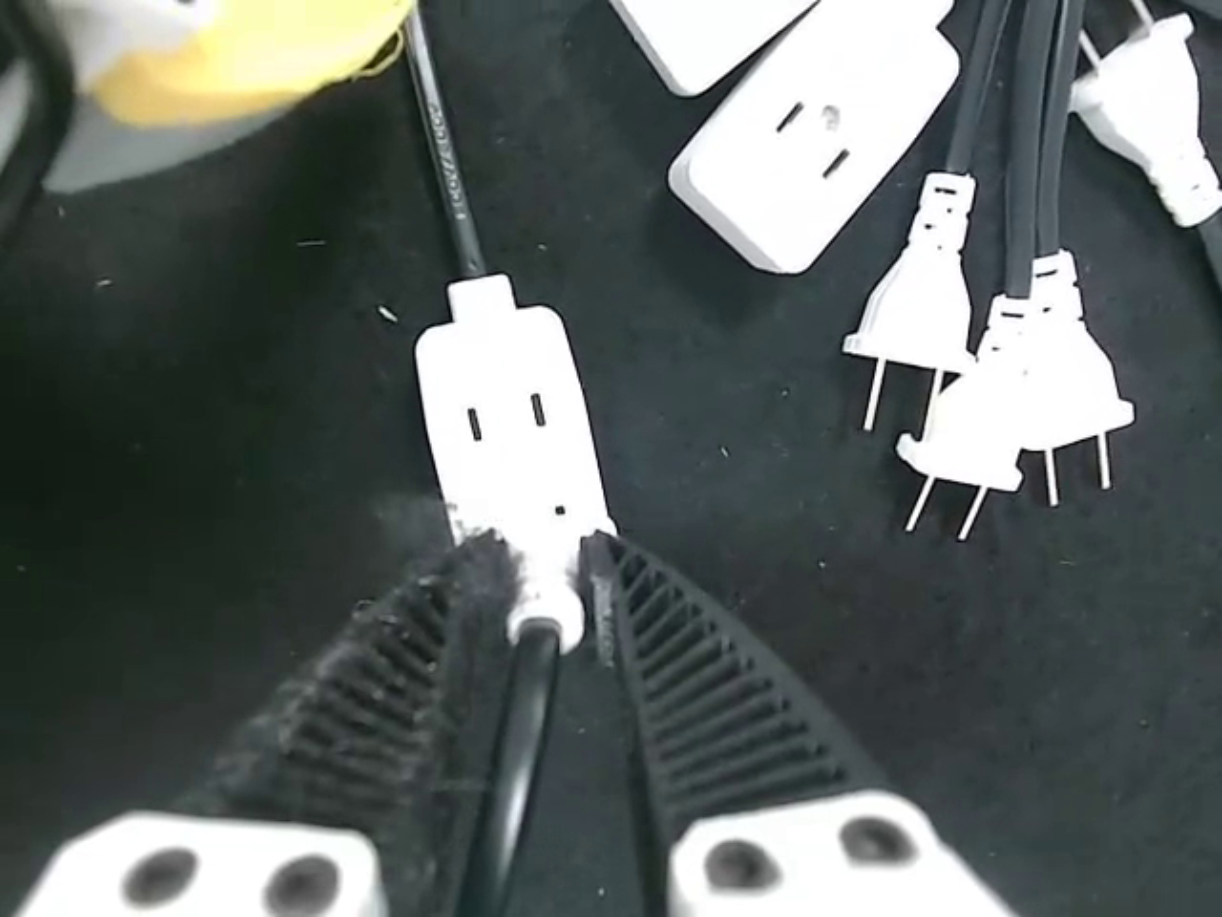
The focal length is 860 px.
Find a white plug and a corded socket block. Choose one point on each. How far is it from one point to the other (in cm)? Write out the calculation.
White plug: pixel (1138, 100), depth: about 16.6 cm
Corded socket block: pixel (787, 161), depth: about 15.2 cm
Offset across the image: about 7.2 cm
Depth offset = 16.6 - 15.2 = 1.4 cm
Total distance = sqrt(offset across the image^2 + depth offset^2) = sqrt(7.2^2 + 1.4^2) = 7.3 cm
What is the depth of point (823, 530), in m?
0.189
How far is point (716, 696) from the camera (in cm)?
9.8
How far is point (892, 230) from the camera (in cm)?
17.7
